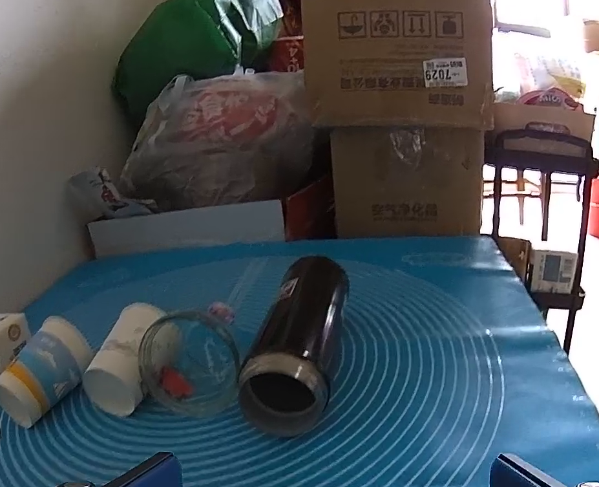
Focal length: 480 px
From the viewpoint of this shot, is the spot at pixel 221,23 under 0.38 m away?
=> no
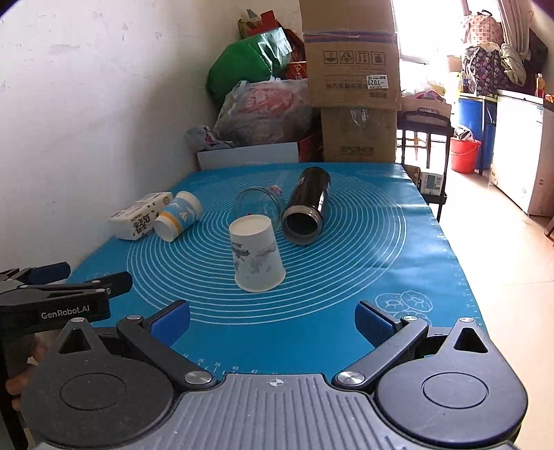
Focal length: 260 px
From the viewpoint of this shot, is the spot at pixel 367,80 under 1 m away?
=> yes
